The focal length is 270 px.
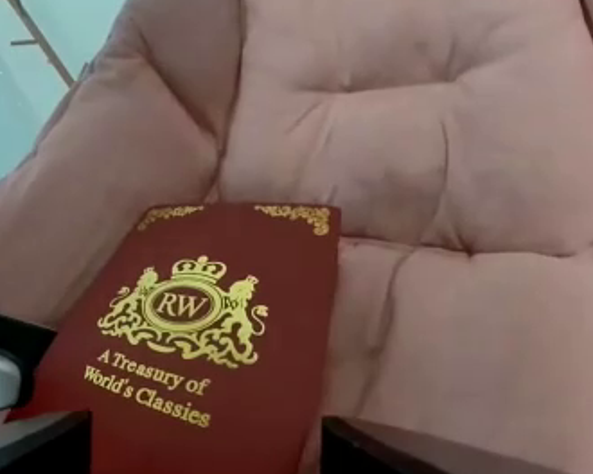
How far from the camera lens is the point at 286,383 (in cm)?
12.4

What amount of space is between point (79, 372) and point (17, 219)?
0.553ft

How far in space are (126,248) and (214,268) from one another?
0.273 feet

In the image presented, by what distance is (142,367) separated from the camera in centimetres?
11.9

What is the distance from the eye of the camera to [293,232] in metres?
0.199

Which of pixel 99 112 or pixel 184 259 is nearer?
pixel 184 259

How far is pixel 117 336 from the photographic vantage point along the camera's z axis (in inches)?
5.15

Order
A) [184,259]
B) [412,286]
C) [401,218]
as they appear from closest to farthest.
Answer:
1. [184,259]
2. [412,286]
3. [401,218]

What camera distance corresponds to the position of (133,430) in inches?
3.75

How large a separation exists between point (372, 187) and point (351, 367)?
158 millimetres

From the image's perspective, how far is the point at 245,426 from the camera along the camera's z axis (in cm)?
10.7

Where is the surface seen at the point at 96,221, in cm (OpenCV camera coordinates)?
(-18.2, -2.1, 20.9)

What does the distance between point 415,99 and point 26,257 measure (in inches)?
14.64

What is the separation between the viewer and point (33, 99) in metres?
0.803

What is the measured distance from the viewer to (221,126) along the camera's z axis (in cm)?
31.1

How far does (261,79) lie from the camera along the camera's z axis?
30.2 centimetres

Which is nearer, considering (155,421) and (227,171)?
(155,421)

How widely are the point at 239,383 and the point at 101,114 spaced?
1.025 feet

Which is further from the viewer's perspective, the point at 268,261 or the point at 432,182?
the point at 432,182

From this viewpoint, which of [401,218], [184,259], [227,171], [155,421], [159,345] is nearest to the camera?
[155,421]

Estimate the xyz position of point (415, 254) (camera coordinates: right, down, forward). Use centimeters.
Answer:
(10.4, 1.2, 24.2)

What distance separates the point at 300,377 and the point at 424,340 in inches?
3.89

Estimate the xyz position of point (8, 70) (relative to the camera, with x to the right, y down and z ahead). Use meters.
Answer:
(-1.141, -0.828, 0.690)
